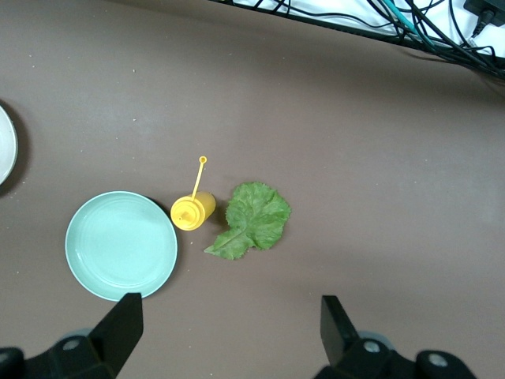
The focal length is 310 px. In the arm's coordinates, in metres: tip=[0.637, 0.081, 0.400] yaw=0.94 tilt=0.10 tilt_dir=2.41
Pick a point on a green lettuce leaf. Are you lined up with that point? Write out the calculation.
Green lettuce leaf: pixel (252, 219)
Where the gripper would land: (244, 221)
Gap right in the image ≈ 0.015 m
Gap up in the image ≈ 0.001 m
Image right, in the arm's axes = (cos(yaw), sin(yaw)) = (cos(0.94), sin(0.94)) = (0.590, 0.808)
Image up, in the arm's axes = (-sin(yaw), cos(yaw)) = (-0.808, 0.590)
Move = gap right * image right + gap up * image up = 0.015 * (0.590, 0.808) + 0.001 * (-0.808, 0.590) = (0.008, 0.013) m
New position = tip + move = (0.637, 0.081) + (0.008, 0.013) = (0.645, 0.094) m
Distance to move = sqrt(0.008^2 + 0.013^2) = 0.015 m
Lined up (within 0.02 m)? 0.015 < 0.02, so yes
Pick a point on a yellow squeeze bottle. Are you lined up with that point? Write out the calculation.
Yellow squeeze bottle: pixel (191, 211)
Where the gripper would land: (244, 221)
Gap right in the image ≈ -0.069 m
Gap up in the image ≈ 0.030 m
Image right, in the arm's axes = (cos(yaw), sin(yaw)) = (cos(0.94), sin(0.94)) = (0.590, 0.808)
Image up, in the arm's axes = (-sin(yaw), cos(yaw)) = (-0.808, 0.590)
Move = gap right * image right + gap up * image up = -0.069 * (0.590, 0.808) + 0.030 * (-0.808, 0.590) = (-0.065, -0.038) m
New position = tip + move = (0.637, 0.081) + (-0.065, -0.038) = (0.572, 0.043) m
Distance to move = sqrt((-0.065)^2 + (-0.038)^2) = 0.075 m
Lined up (within 0.02 m)? 0.075 >= 0.02, so no
